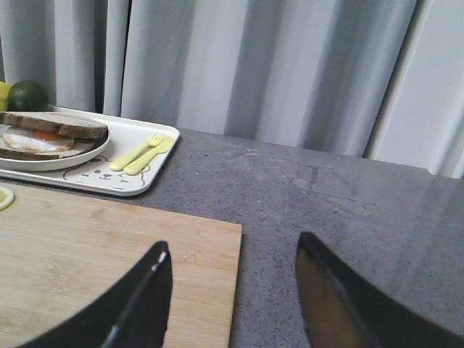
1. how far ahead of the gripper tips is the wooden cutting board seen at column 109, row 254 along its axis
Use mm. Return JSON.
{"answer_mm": 216}
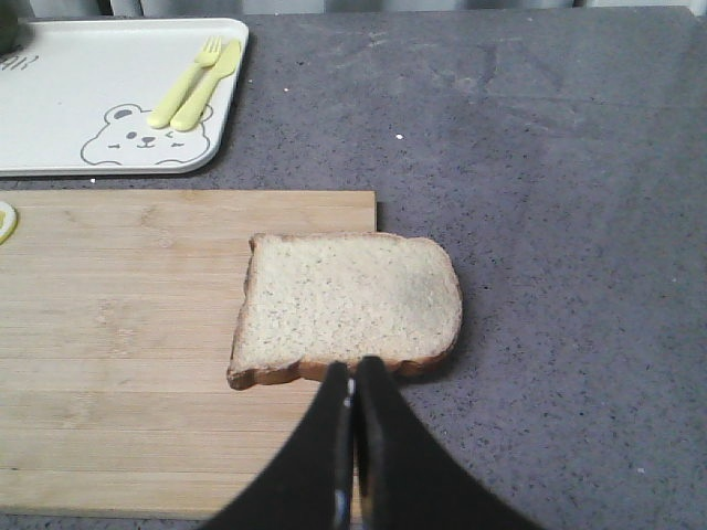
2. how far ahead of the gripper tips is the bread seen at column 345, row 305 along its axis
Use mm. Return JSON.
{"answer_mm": 207}
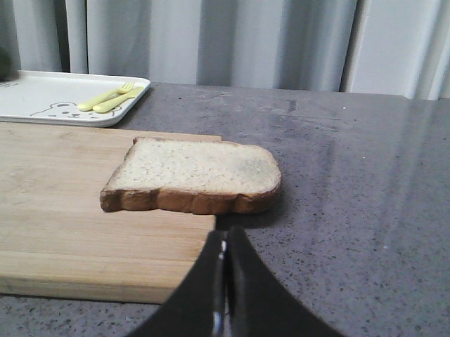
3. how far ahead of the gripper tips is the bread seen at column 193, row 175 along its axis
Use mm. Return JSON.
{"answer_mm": 163}
